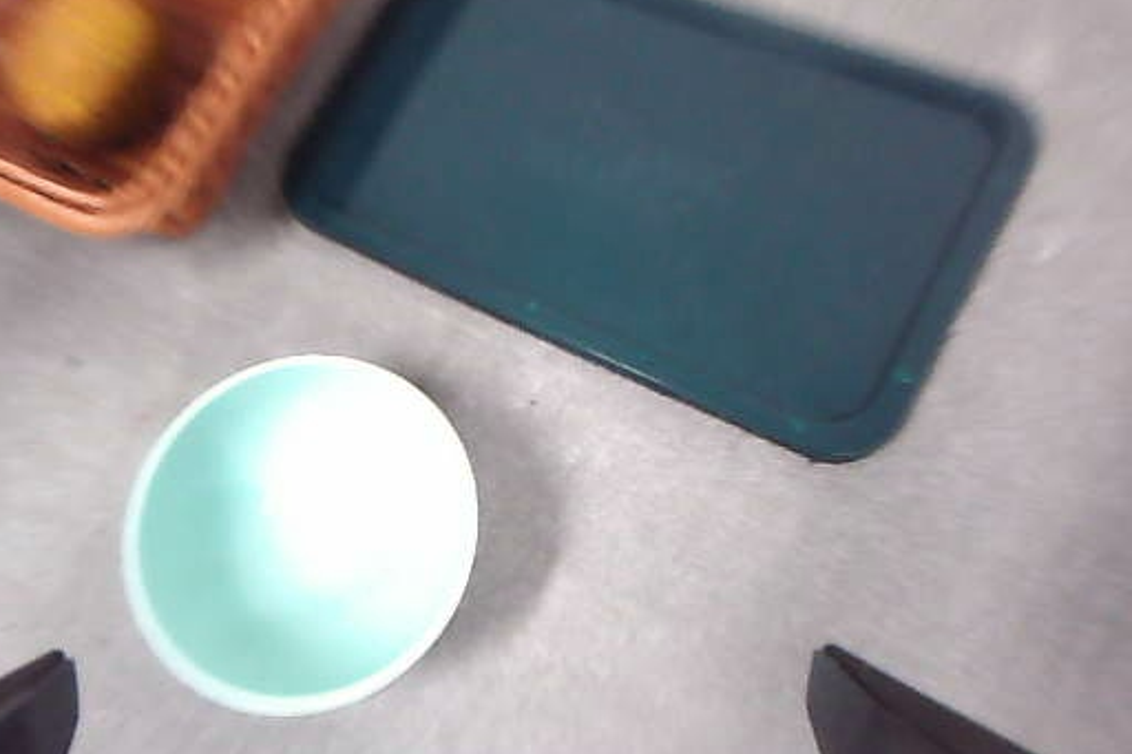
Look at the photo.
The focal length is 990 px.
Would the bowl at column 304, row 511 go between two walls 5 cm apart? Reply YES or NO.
NO
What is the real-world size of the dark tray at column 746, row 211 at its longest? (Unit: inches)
About 10.4 in, I think.
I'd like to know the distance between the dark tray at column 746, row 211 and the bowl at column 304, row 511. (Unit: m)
Somewhere around 0.207 m.
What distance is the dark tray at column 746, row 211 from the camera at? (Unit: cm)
38.7 cm, roughly.
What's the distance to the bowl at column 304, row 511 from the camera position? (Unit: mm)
384 mm or so.
